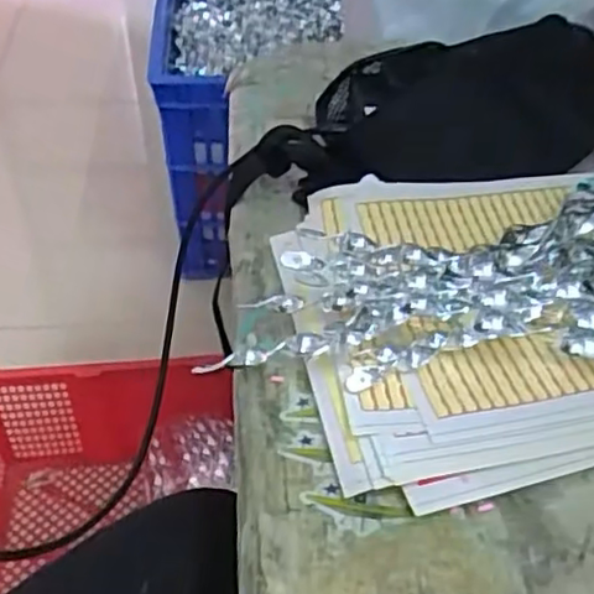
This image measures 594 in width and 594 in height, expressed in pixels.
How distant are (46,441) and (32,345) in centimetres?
32.9

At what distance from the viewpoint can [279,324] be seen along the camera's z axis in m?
0.485

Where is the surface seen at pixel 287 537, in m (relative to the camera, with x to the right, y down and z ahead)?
(-0.005, 0.122, 0.387)

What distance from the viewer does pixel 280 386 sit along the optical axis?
455mm

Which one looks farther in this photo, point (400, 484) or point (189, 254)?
point (189, 254)

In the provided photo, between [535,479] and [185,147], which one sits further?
[185,147]

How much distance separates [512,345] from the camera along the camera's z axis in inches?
18.33

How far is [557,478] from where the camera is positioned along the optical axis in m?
0.409

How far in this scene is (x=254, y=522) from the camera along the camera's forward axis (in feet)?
1.287

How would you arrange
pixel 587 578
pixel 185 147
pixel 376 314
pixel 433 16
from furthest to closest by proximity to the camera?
1. pixel 185 147
2. pixel 433 16
3. pixel 376 314
4. pixel 587 578

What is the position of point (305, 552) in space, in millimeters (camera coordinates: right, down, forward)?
(4, 128, 382)

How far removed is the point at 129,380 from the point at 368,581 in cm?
75.9

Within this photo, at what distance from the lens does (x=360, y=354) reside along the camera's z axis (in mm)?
459

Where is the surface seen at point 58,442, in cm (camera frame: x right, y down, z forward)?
(-34.7, 21.3, 114.0)

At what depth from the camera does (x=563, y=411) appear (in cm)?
42.9

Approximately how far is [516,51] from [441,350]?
1.075 ft

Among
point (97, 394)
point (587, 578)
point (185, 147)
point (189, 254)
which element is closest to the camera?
point (587, 578)

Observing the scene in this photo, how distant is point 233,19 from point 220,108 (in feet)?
0.972

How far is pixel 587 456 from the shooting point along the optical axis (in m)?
0.417

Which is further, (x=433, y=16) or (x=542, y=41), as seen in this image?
(x=433, y=16)

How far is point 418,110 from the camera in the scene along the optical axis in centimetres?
59.7

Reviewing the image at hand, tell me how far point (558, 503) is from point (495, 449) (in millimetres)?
43

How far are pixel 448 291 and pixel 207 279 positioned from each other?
42.16 inches
